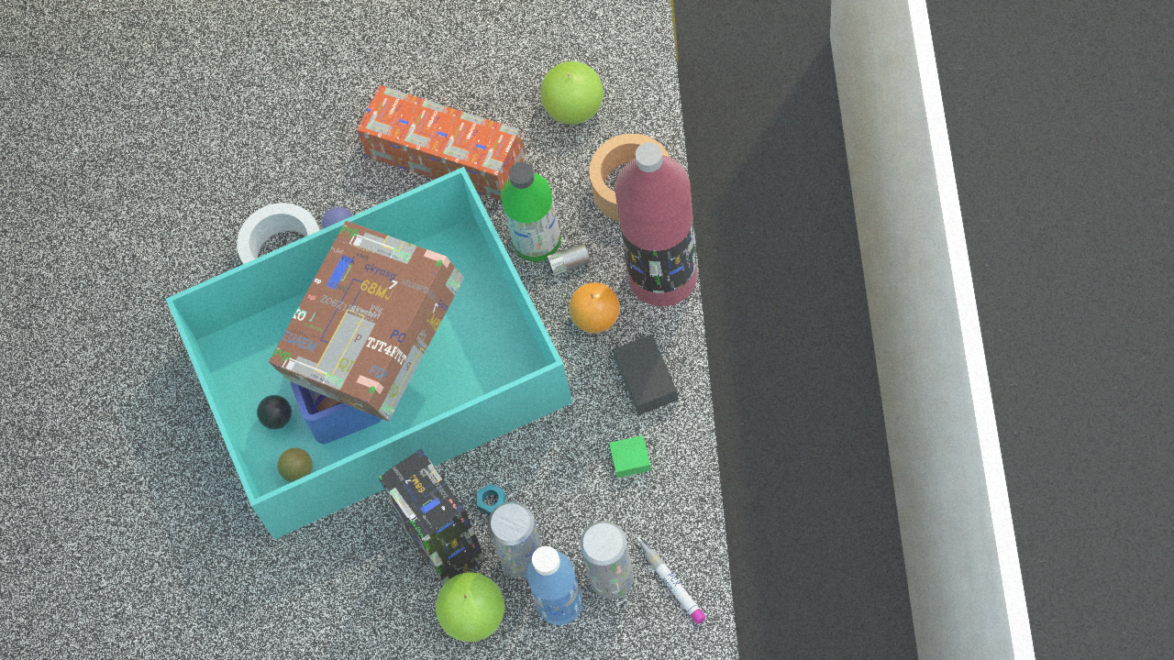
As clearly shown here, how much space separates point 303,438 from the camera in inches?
100.92

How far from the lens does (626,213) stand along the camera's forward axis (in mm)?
2399

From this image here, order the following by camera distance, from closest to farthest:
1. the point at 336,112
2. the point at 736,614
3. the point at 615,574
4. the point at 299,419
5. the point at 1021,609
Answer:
the point at 1021,609, the point at 615,574, the point at 299,419, the point at 336,112, the point at 736,614

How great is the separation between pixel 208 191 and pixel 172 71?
198 millimetres

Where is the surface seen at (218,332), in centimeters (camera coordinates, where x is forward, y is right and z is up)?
(263.5, -46.9, -0.3)

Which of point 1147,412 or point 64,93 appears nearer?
point 64,93

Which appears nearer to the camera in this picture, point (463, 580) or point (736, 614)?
point (463, 580)

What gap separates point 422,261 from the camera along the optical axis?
244.9 centimetres

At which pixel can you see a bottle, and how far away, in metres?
[657,226], 2.404 metres

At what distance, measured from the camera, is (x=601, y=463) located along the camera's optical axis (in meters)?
2.52

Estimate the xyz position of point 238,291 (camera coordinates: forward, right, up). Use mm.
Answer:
(2575, -434, 49)

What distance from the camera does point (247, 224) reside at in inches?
104.16

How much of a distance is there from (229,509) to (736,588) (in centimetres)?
94.9

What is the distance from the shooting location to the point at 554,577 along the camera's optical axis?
91.18 inches

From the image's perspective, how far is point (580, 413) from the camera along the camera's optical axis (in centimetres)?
254.9

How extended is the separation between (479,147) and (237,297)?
1.181 ft

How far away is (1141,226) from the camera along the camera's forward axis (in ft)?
11.10

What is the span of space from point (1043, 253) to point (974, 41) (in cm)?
41.9
